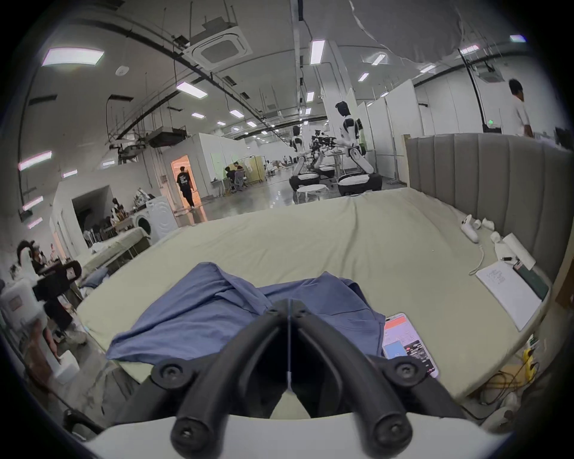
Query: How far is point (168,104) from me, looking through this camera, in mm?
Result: About 5108 mm.
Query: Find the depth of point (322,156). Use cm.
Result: The camera is 475.8 cm from point (322,156).
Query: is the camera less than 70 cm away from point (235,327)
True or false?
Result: true
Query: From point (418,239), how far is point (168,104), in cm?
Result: I'd say 947.3 cm.
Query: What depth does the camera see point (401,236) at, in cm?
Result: Looks like 48.7 cm.
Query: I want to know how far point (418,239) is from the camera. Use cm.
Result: It's about 44.4 cm away.
